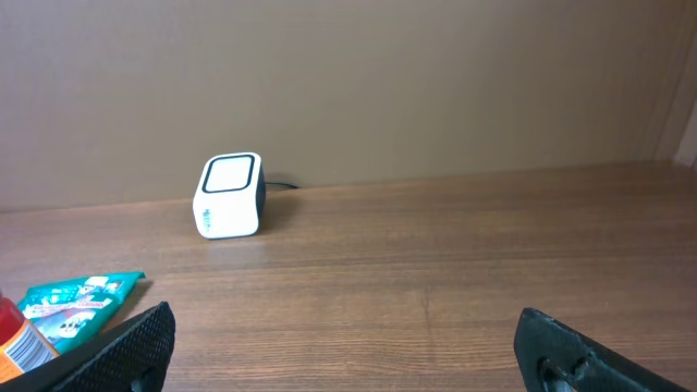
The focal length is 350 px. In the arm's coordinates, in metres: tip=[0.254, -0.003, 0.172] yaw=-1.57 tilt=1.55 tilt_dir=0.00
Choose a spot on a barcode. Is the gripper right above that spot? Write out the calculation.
Barcode: at (29, 353)
Where the gripper would land: below the picture
Gap right in the picture ≈ -0.199 m
Gap up in the picture ≈ 0.077 m
Picture right, in the arm's axes = (cos(yaw), sin(yaw)) = (cos(-1.57), sin(-1.57)) = (0.001, -1.000)
Picture up, in the arm's axes = (-sin(yaw), cos(yaw)) = (1.000, 0.001)
Move = gap right × picture right + gap up × picture up = -0.199 × (0.001, -1.000) + 0.077 × (1.000, 0.001) = (0.077, 0.199) m
Target = tip + move = (0.254, -0.003) + (0.077, 0.199) = (0.331, 0.196) m
Distance to move = √(0.077² + 0.199²) = 0.213 m
Lined up (within 0.02 m)? 0.213 ≥ 0.02, so no
